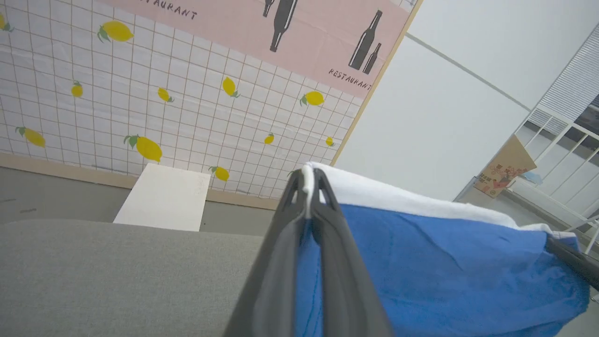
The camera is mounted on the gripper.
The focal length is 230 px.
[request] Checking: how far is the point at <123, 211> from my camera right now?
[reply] Its depth is about 61.8 centimeters.
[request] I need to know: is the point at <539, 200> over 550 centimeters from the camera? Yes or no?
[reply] No
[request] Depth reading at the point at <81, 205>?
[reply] Looks like 72.5 centimeters.
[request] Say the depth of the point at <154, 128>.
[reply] 73.5 centimeters, roughly.
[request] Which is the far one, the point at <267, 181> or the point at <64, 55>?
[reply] Looks like the point at <267, 181>.
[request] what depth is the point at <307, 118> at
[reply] Estimated at 82.8 centimeters.
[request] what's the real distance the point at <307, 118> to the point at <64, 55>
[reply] Straight line: 71.5 centimeters.
